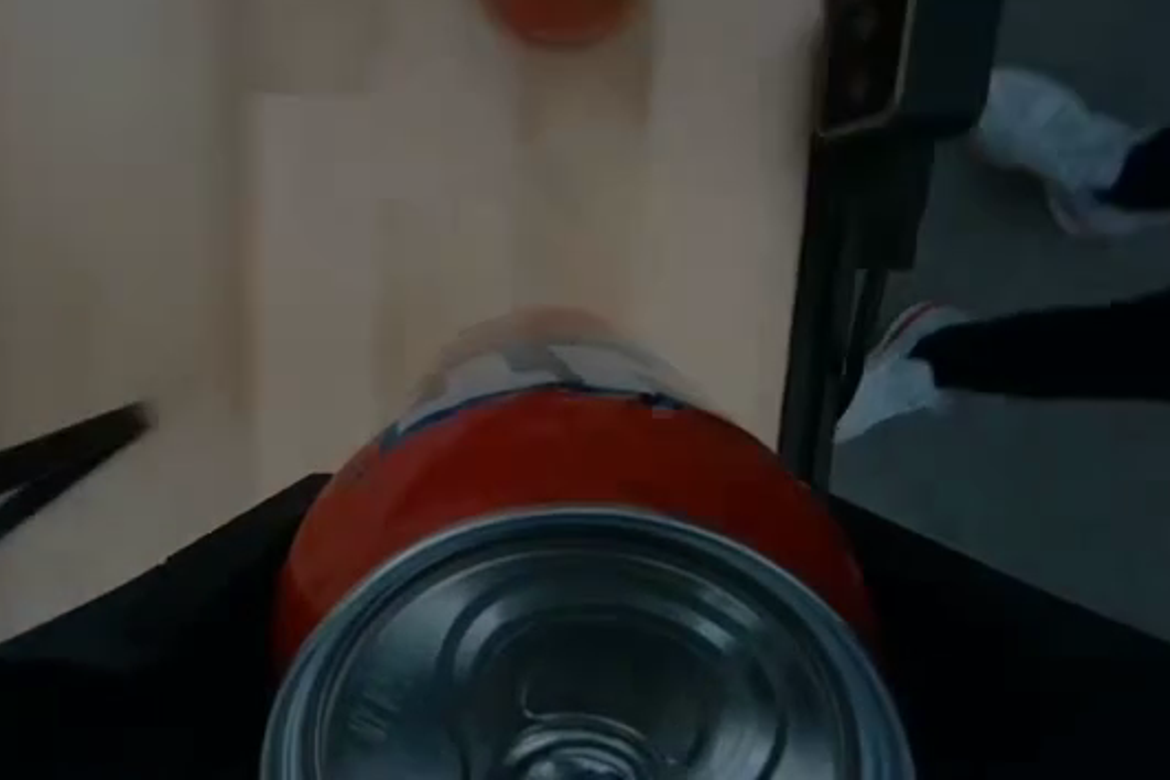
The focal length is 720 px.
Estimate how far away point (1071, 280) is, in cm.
100.2
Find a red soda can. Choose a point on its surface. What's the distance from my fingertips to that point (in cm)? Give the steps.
Where the fingertips would meet: at (546, 514), depth ~ 11.0 cm
Red soda can: at (576, 505), depth ~ 6.1 cm
Forward = object depth - fingertip depth = 6.1 - 11.0 = -4.9 cm
Right of the fingertips ~ -0.2 cm
Down from the fingertips ~ -0.9 cm
Straight-line distance = sqrt(forward**2 + right**2 + down**2) = sqrt((-4.9)**2 + (-0.2)**2 + (-0.9)**2) = 5.0 cm
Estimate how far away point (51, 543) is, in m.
0.27
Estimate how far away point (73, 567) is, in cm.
26.8
